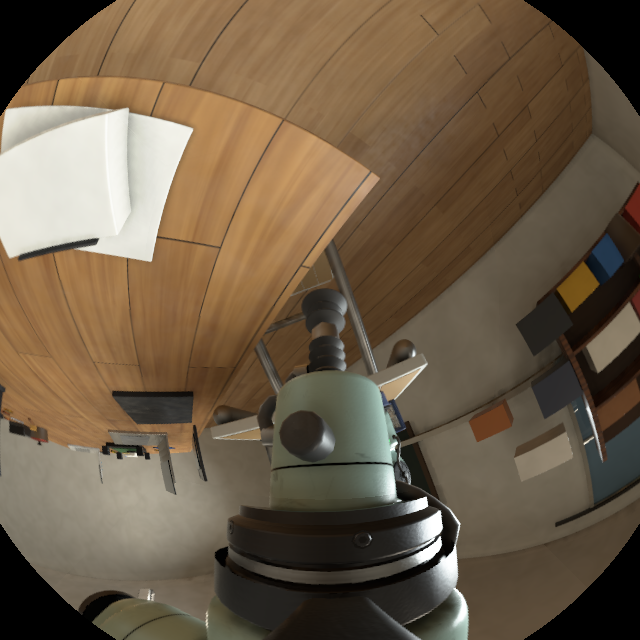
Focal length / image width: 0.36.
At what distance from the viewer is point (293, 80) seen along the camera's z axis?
0.53 m

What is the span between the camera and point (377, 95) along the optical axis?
63.4cm

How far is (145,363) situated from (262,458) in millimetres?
5708

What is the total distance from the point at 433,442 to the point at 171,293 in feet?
9.99

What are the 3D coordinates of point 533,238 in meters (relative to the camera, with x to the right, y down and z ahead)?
(2.255, -0.861, 1.551)

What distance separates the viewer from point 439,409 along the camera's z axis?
2351 millimetres

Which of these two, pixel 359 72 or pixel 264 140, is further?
pixel 359 72

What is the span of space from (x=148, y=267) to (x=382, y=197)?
4.134 ft

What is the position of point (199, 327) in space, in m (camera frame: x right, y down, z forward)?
(-0.230, 0.014, 0.395)

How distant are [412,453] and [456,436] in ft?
2.10

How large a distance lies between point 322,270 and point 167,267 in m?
1.11

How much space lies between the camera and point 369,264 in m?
1.64

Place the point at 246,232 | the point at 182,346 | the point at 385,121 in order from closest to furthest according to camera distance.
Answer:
the point at 246,232 < the point at 182,346 < the point at 385,121

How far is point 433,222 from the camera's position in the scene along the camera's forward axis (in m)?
1.44

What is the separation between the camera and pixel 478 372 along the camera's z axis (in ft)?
6.69

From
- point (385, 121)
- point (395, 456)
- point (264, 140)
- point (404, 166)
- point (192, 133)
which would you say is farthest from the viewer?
point (404, 166)

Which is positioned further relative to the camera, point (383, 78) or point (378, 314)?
point (378, 314)

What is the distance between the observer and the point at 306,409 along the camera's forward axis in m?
0.06

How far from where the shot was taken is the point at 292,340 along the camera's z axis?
224.7 cm

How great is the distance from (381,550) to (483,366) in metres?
2.68

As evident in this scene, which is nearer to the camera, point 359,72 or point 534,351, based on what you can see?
point 359,72

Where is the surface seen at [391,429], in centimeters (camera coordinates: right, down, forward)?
(14.6, 22.3, 41.4)

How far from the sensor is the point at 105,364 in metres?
0.37
